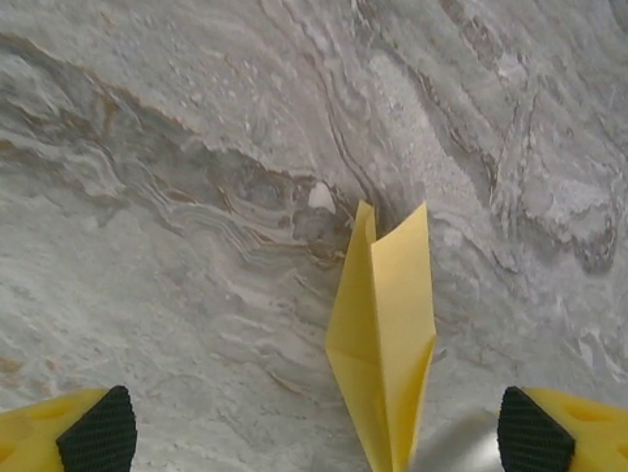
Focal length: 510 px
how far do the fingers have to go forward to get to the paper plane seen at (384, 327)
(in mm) Approx. 179 mm
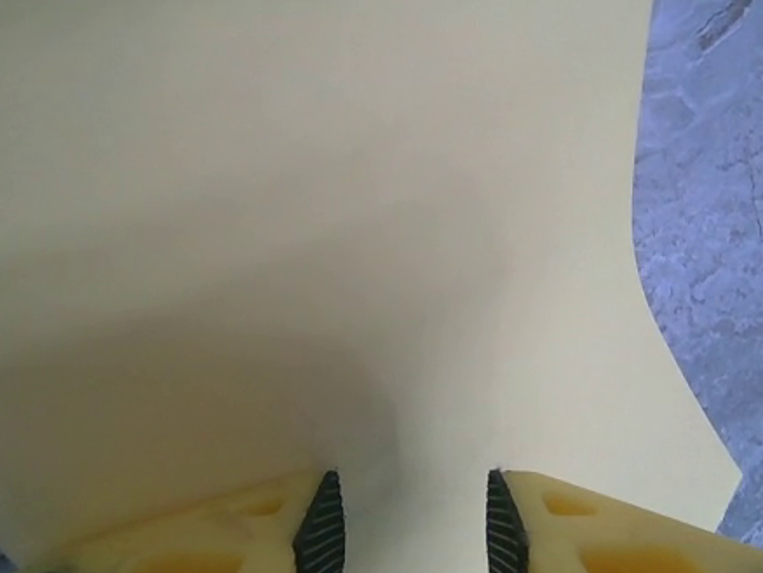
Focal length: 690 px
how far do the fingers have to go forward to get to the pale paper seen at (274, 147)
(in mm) Approx. 16 mm
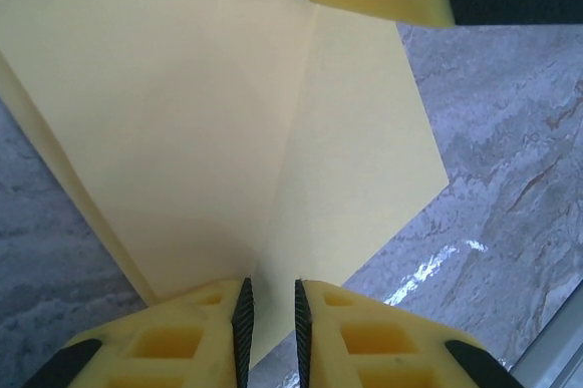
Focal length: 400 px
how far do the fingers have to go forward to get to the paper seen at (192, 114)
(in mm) Approx. 12 mm
